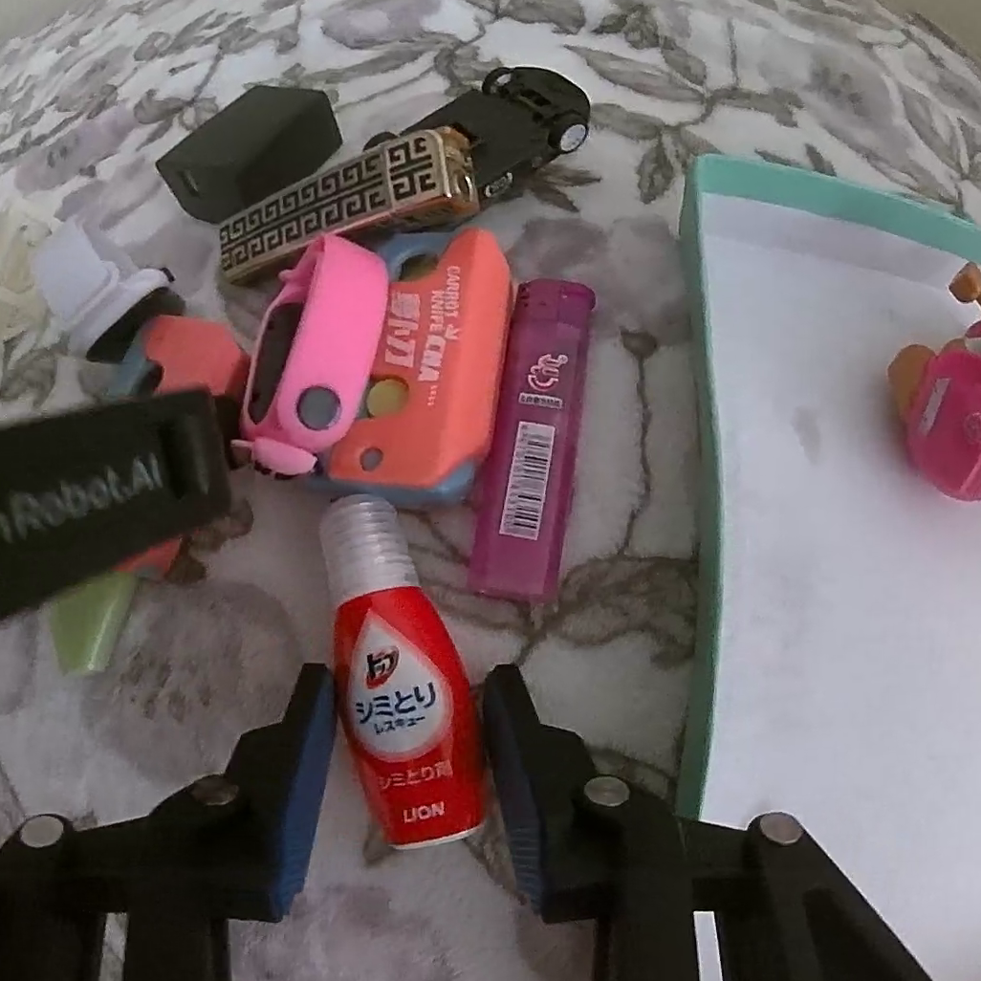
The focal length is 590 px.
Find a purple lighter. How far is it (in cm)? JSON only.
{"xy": [533, 436], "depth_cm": 12.6}
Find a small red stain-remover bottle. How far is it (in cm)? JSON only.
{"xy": [408, 704], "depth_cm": 10.8}
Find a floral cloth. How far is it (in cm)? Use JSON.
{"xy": [203, 44], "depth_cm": 23.1}
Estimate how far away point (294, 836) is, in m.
0.07
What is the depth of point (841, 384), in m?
0.12
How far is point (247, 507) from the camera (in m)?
0.15
